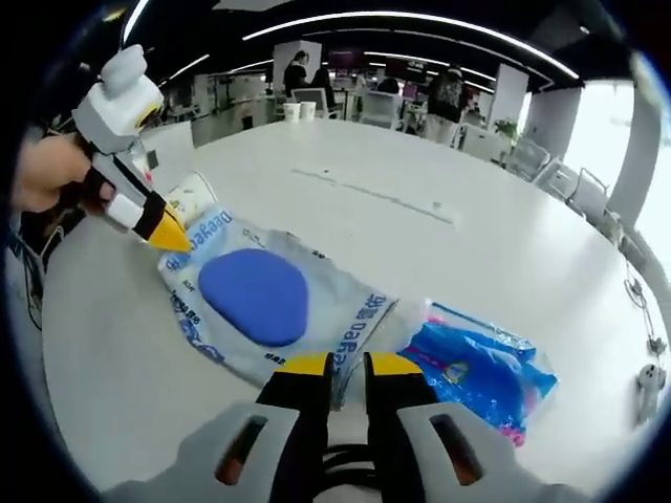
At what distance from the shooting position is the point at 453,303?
185 millimetres

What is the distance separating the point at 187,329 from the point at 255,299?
64 millimetres

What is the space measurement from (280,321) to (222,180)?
31.6 cm

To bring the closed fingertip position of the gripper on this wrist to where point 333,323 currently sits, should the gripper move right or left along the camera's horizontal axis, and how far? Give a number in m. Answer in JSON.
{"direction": "left", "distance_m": 0.020}

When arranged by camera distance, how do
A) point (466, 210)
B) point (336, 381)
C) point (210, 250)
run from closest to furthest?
point (336, 381) < point (210, 250) < point (466, 210)

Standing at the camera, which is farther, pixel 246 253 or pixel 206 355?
pixel 246 253

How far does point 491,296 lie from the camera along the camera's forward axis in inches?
7.60

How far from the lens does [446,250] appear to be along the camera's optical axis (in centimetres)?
23.9

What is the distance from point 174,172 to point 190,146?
1.61 m

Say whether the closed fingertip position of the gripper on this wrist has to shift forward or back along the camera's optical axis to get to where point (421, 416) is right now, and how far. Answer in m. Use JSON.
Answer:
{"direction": "back", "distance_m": 0.073}

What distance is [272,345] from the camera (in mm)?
136

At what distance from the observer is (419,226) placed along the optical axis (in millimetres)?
270

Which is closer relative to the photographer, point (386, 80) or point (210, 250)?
point (210, 250)

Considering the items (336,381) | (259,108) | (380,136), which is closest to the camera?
(336,381)

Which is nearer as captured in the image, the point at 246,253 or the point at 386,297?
the point at 386,297

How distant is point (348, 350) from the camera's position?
12.9 centimetres

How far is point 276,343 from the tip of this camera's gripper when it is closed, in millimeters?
59

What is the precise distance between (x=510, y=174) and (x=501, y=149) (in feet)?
7.42

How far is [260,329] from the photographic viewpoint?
0.14 meters

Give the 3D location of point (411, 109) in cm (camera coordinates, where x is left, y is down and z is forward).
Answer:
(-87.5, -196.5, 240.1)

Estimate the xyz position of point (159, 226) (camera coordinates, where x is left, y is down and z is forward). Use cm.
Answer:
(16.0, -2.5, 13.8)

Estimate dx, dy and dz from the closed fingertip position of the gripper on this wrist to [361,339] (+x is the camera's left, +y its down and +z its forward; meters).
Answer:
(0.002, -0.002, 0.007)

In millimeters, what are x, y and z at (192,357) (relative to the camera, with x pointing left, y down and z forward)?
(116, 77, 124)

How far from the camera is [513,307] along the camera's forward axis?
182 millimetres

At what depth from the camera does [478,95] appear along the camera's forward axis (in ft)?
11.26

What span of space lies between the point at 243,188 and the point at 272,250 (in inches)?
7.18

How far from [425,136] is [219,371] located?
8.851 ft
